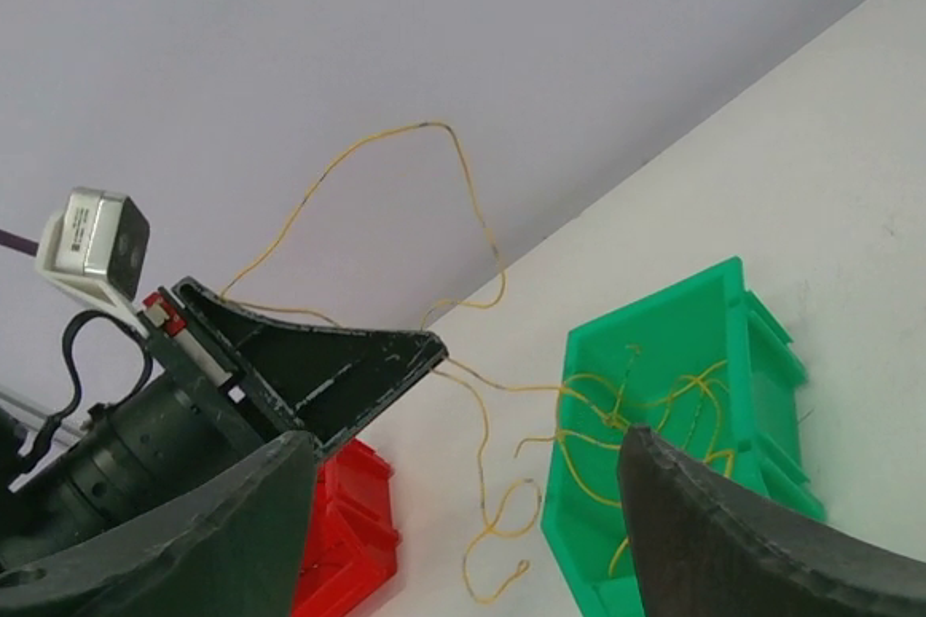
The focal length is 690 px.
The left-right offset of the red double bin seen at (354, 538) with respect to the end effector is 9.2 centimetres to the left.
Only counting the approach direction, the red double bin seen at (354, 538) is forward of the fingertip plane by 16.0 centimetres.
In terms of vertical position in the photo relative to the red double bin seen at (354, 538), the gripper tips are further up.
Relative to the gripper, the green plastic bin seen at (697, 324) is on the right.
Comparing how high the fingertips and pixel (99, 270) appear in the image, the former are lower.
